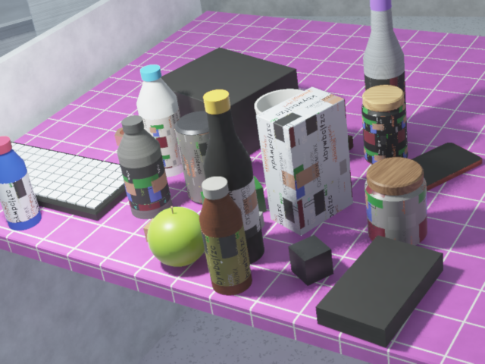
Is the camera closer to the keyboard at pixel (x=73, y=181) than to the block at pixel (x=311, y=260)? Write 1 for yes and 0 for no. 0
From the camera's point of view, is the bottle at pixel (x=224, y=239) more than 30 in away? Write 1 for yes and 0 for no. 1
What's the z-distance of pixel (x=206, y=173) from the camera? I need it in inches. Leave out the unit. 41.1
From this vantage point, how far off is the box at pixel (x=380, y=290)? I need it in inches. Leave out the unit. 38.6
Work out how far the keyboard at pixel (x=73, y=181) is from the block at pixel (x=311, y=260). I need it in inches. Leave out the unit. 17.8
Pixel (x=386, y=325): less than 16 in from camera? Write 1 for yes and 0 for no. 0
